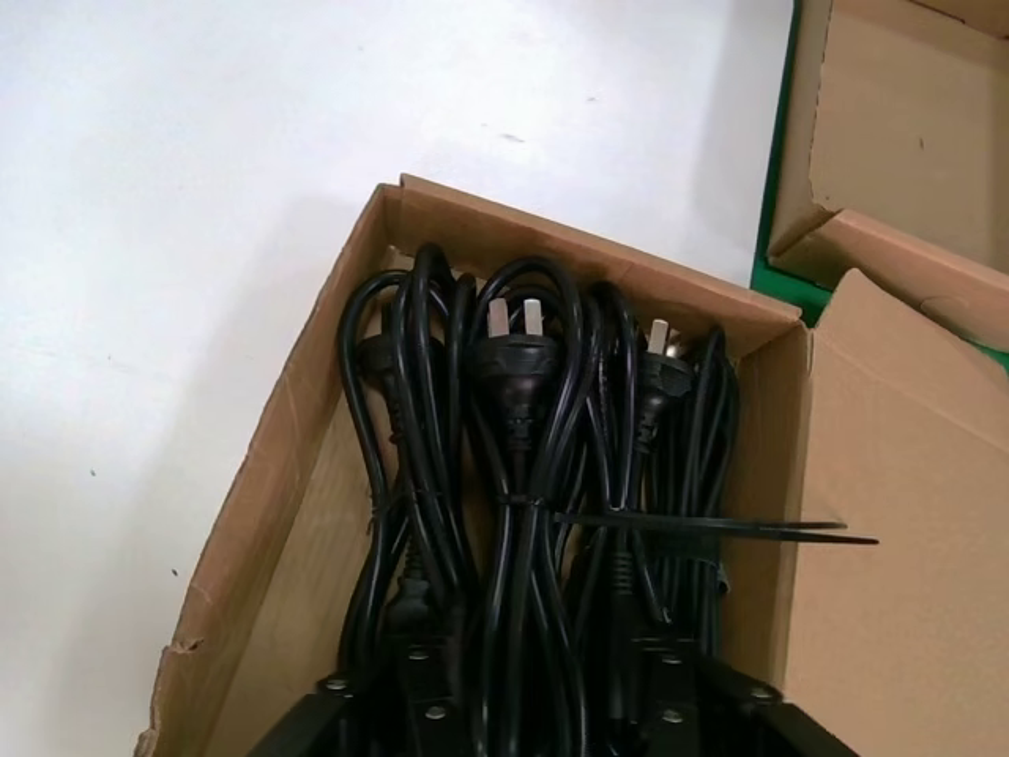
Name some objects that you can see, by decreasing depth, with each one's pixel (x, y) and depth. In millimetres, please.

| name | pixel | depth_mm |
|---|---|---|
| brown cardboard box | [894, 167] | 368 |
| brown cardboard box | [886, 421] | 273 |
| black cable tie | [514, 500] | 218 |
| black power cord | [541, 574] | 218 |

